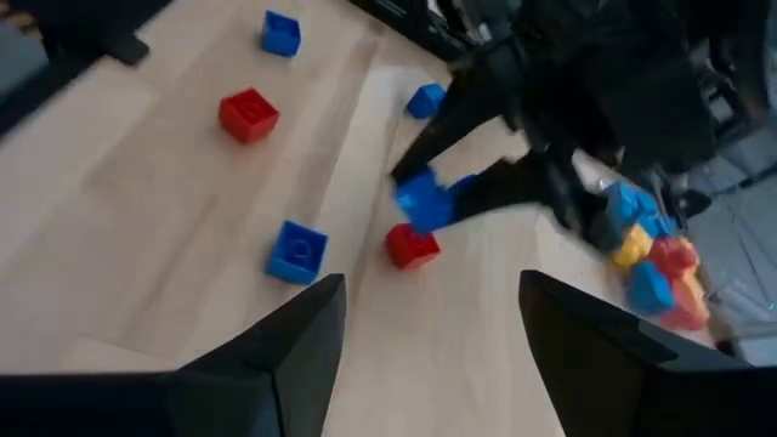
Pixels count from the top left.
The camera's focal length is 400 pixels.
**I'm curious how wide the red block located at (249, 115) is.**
3.7 centimetres

